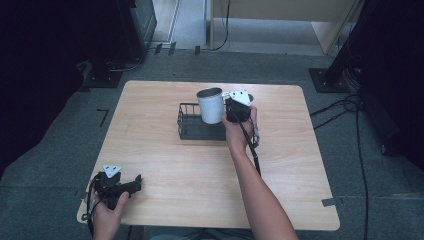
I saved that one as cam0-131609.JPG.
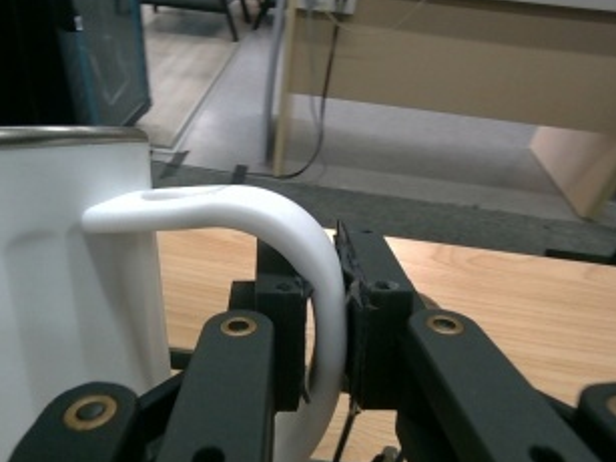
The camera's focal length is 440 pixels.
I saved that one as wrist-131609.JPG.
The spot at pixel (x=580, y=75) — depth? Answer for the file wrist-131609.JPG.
approx. 1.47 m
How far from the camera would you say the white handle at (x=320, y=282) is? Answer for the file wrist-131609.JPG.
approx. 0.08 m
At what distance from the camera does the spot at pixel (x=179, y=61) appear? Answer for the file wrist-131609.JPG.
approx. 2.66 m
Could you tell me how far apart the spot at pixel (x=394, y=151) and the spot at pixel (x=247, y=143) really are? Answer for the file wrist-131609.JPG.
approx. 0.67 m
